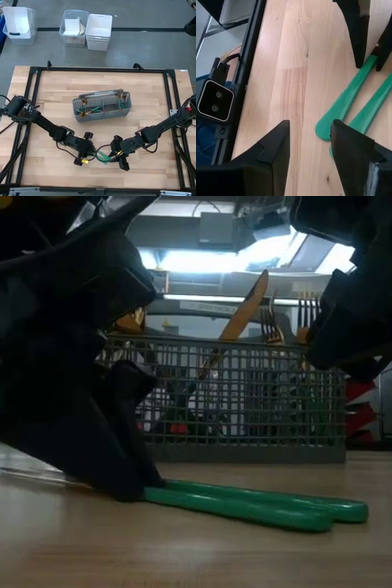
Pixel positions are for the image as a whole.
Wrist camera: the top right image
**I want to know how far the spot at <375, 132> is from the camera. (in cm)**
16.0cm

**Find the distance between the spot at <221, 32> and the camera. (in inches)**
75.6in

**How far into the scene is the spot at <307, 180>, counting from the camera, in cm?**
17.0cm

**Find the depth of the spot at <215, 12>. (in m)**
2.002m

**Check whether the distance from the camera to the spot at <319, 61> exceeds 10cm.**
Yes

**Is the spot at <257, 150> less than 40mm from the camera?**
No

